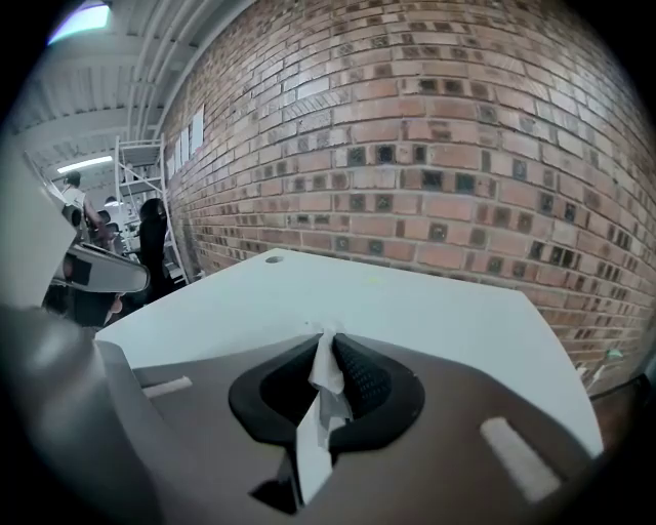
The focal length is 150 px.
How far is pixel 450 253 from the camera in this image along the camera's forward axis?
326 mm

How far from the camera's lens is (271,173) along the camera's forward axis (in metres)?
0.495

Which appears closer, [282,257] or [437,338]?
[437,338]

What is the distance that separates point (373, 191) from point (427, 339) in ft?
1.127

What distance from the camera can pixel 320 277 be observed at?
0.364 metres

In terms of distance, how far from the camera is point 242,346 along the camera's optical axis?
0.179m

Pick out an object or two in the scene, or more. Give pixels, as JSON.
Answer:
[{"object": "tissue", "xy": [325, 382]}]

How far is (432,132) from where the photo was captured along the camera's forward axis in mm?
254

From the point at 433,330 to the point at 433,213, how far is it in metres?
0.264

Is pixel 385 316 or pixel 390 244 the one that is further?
pixel 390 244

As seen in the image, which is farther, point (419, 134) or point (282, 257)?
point (282, 257)

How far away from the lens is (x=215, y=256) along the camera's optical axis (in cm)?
94.0

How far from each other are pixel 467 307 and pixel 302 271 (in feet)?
1.235

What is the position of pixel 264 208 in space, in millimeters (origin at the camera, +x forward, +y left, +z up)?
(563, 253, 198)

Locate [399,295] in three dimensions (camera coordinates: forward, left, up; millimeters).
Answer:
(284, -136, -72)

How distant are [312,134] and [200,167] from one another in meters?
0.887

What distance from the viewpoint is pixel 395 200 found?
35.2 centimetres

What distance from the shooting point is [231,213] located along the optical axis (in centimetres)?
68.7
